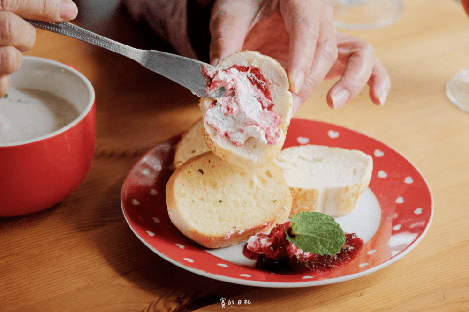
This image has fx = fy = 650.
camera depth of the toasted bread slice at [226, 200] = 41.1 centimeters
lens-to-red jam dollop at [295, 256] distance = 37.8 centimeters
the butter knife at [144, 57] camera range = 38.9 centimeters
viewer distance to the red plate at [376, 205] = 43.0 centimeters
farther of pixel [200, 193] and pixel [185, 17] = pixel [185, 17]
